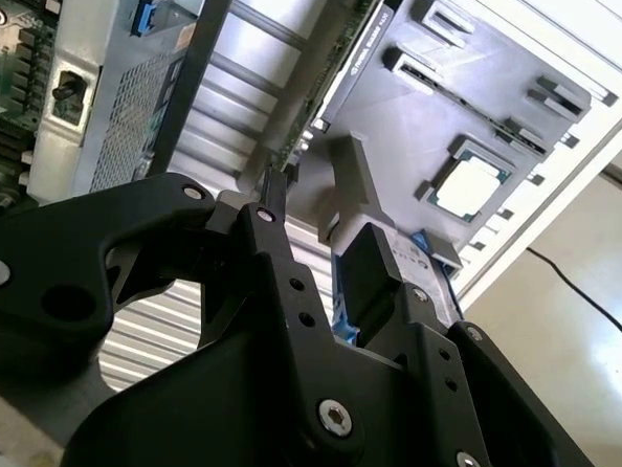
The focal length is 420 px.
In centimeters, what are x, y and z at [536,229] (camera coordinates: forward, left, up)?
(39.2, -21.3, 0.4)

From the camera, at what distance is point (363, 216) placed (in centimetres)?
21.9

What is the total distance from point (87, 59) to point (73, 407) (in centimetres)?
13.3

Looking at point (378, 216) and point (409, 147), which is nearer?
point (378, 216)

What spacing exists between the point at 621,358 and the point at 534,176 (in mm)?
1847

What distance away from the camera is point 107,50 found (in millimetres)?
147

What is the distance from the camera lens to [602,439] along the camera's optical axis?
2032mm

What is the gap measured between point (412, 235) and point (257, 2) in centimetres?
23.1

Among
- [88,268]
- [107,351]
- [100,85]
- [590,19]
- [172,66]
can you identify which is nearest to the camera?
[88,268]

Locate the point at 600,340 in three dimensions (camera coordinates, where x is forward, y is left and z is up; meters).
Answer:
(1.671, -1.165, -0.432)

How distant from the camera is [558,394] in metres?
1.838

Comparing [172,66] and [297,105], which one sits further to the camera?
[297,105]

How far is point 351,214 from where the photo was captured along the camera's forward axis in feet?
0.748

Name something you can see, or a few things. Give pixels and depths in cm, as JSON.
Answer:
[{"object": "cpu", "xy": [473, 184], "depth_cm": 34.2}, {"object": "tray", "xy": [390, 136], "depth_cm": 33.5}, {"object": "gpu", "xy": [342, 67], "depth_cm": 23.7}]

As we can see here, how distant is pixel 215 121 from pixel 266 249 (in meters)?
0.260

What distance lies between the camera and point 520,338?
5.392ft

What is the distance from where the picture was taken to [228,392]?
0.219 feet

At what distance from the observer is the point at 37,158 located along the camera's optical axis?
16.7 cm
